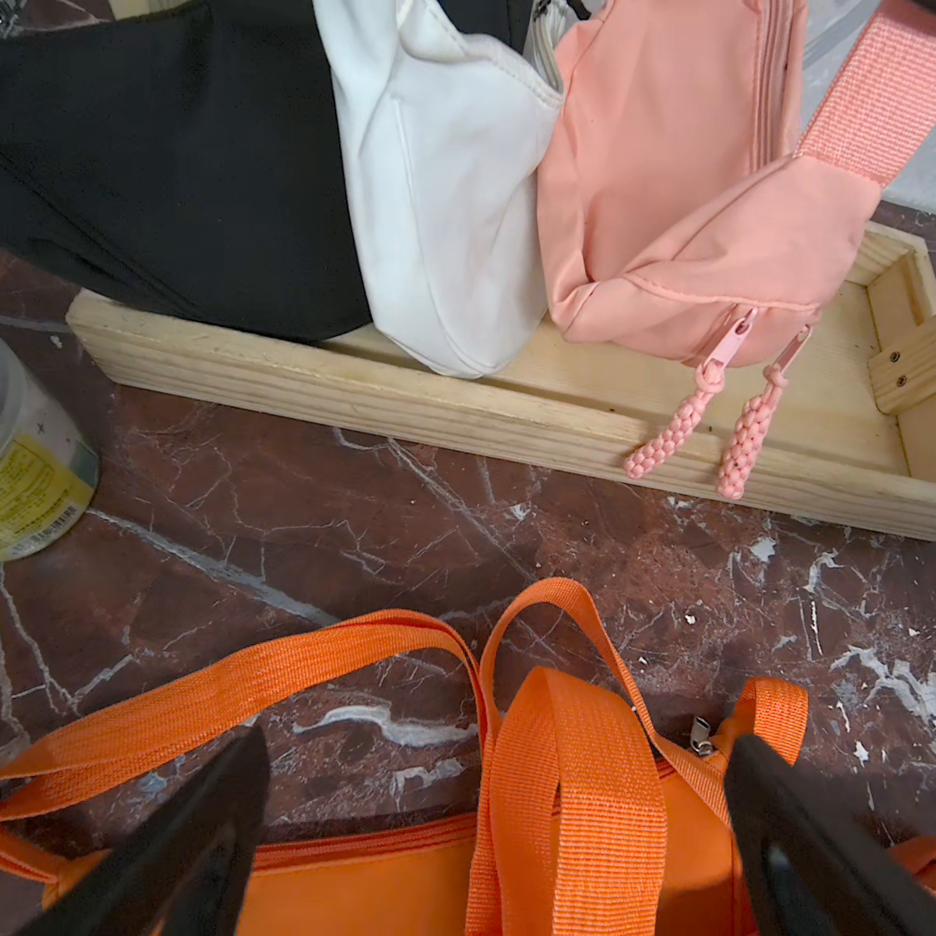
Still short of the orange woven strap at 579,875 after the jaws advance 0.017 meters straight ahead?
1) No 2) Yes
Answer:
2) Yes
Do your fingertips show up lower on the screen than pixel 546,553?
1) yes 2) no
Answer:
1) yes
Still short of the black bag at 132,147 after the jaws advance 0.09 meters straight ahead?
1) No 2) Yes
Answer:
2) Yes
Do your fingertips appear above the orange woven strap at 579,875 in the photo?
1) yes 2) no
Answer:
1) yes
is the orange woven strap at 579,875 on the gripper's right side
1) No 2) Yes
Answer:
2) Yes
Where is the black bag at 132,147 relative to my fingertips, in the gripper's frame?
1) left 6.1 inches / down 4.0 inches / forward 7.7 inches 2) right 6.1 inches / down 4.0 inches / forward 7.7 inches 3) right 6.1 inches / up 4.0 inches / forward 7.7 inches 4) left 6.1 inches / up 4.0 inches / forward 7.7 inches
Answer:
4) left 6.1 inches / up 4.0 inches / forward 7.7 inches
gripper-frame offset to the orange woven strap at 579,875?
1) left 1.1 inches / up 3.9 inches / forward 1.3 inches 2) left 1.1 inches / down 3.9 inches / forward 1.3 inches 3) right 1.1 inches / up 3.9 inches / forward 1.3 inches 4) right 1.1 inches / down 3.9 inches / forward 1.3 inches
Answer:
4) right 1.1 inches / down 3.9 inches / forward 1.3 inches
